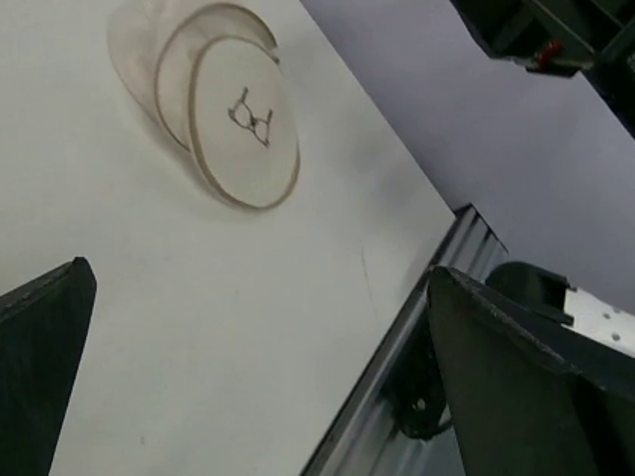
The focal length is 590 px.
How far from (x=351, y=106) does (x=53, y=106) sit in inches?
16.09

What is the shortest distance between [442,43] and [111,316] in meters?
0.571

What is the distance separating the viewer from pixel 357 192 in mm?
685

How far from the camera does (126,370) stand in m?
0.400

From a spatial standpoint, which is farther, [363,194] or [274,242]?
[363,194]

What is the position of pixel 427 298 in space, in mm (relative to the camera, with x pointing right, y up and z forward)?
(123, -67, 680)

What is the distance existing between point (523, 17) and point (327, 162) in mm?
308

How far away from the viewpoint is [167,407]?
41.1cm

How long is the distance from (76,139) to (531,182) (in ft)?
1.982

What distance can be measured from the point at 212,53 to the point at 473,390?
444mm

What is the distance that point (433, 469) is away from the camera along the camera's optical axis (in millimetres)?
580

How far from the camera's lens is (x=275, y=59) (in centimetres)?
57.8

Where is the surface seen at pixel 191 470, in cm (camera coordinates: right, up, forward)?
(-8.6, -15.8, 40.5)

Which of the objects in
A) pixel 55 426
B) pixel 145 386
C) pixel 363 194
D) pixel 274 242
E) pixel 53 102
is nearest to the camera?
pixel 55 426

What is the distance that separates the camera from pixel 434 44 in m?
0.779

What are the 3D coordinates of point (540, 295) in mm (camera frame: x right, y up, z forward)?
(201, -51, 549)

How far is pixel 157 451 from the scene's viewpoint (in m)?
0.393

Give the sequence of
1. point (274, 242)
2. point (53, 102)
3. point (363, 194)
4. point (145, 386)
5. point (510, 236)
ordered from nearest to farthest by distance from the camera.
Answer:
point (145, 386) → point (53, 102) → point (274, 242) → point (363, 194) → point (510, 236)

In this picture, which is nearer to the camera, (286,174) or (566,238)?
(286,174)

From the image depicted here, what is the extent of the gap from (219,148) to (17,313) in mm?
409

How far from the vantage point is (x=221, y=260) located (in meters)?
0.499

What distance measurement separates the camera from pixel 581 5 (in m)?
0.339
